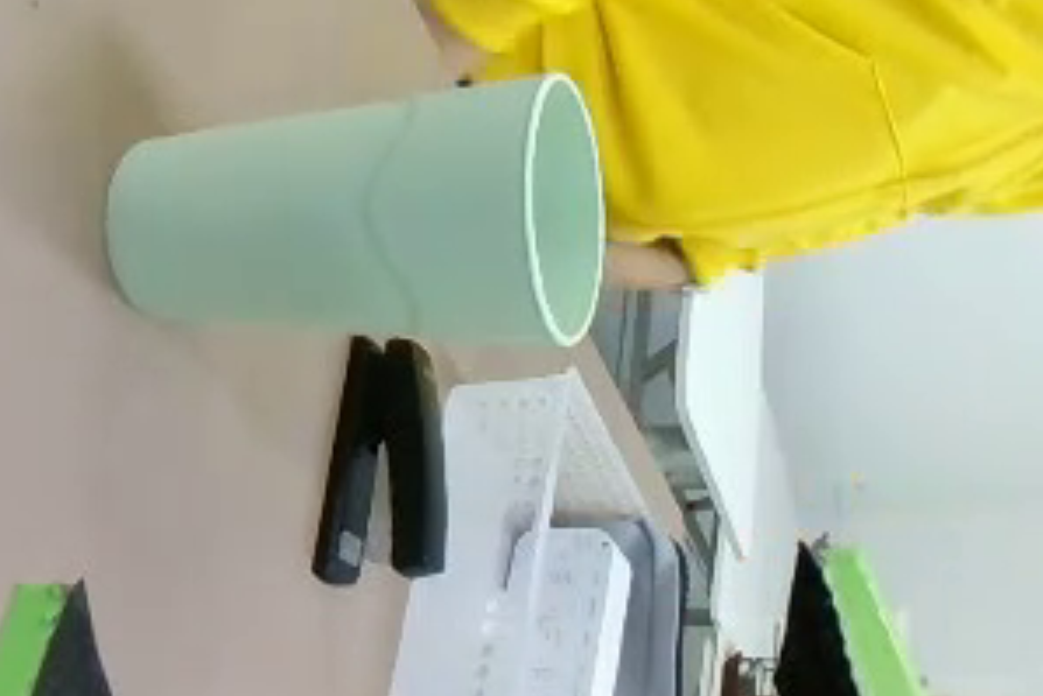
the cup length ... 6.9 inches
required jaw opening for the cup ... 2.9 inches
